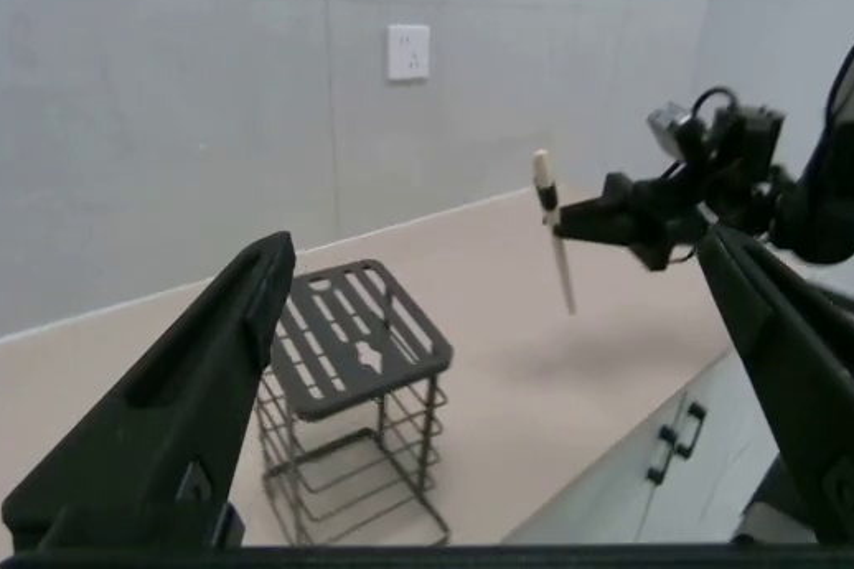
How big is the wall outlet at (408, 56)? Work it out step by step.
True span ≈ 8.6 cm
Endpoints: (408, 25), (408, 79)
Span in the image = 79 − 25 = 54 px
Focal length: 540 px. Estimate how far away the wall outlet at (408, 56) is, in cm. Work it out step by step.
Depth = focal length × true span ÷ span in the image = 540 × 8.6 ÷ 54 = 86.0 cm
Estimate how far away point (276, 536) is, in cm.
46.0
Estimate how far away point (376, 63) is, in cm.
89.1
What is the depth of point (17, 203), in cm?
62.8
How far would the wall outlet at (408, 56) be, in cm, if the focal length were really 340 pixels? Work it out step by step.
Depth = focal length × true span ÷ span in the image = 340 × 8.6 ÷ 54 = 54.1 cm
